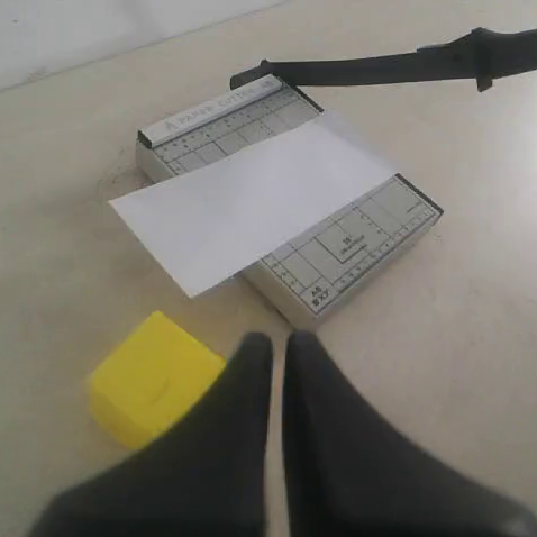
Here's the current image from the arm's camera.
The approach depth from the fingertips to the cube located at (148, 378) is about 18.9 centimeters.
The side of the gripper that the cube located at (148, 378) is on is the left.
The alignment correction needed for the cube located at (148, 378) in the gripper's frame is 8.6 centimeters left and 12.4 centimeters down.
